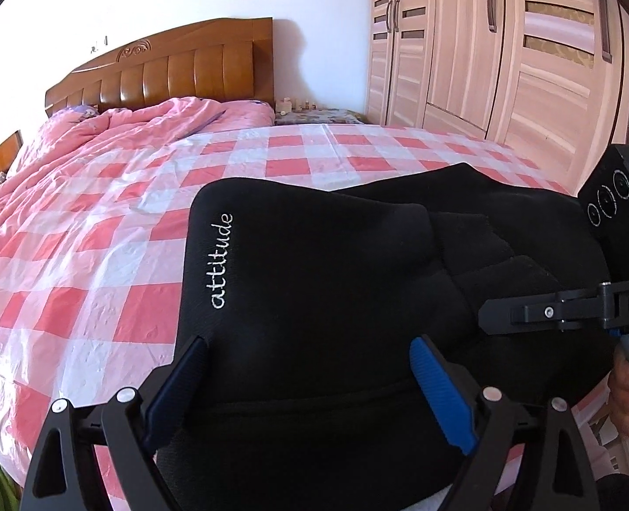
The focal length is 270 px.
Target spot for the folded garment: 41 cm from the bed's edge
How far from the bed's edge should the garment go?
41 cm
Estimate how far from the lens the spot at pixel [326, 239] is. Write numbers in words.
Sixteen centimetres.
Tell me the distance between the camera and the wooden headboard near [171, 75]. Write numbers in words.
One hundred sixteen centimetres.
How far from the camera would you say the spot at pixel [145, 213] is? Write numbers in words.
Twenty-seven centimetres.
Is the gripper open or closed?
It's open.
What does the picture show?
A gripper is in front of black clothing with white lettering on a checked bed, with a headboard and a wardrobe behind.
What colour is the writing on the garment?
The writing on the garment is white.
